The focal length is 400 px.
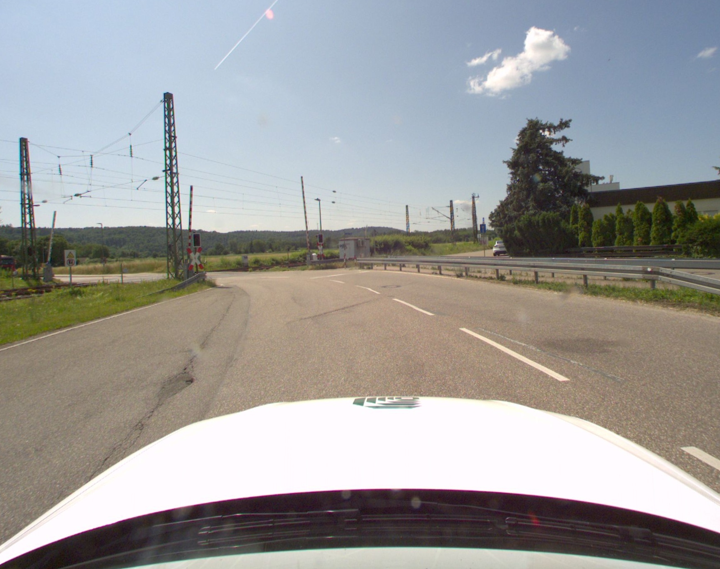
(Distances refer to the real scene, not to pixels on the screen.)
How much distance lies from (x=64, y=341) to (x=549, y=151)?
29871mm

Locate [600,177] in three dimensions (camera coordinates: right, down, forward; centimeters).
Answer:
(1625, -708, 2586)

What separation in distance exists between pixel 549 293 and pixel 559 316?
11.8ft

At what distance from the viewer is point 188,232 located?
2323 centimetres

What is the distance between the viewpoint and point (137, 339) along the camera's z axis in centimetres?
772

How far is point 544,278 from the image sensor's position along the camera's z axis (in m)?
14.9

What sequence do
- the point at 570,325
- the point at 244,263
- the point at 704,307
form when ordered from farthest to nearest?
the point at 244,263 → the point at 704,307 → the point at 570,325

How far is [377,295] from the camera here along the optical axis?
12.6 meters

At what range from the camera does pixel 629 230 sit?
67.7 ft

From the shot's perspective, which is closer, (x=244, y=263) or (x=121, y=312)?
(x=121, y=312)

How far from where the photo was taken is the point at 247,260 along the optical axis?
50.4m

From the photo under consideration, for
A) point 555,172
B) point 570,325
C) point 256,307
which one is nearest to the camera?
point 570,325

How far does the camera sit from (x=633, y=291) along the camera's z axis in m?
9.47

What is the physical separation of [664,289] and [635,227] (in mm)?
14038

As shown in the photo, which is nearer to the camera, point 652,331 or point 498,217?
point 652,331

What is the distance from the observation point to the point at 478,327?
7189 millimetres

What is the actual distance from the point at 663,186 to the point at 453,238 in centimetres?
4532

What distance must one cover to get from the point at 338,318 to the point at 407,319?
1596mm

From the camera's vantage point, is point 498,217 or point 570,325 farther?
point 498,217

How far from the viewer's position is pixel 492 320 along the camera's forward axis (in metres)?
7.88

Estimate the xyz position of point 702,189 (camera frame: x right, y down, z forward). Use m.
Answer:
(22.15, -5.99, 24.51)

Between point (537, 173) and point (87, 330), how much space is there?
88.1ft

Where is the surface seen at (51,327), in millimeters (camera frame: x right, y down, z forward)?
(-7046, 927, 9831)
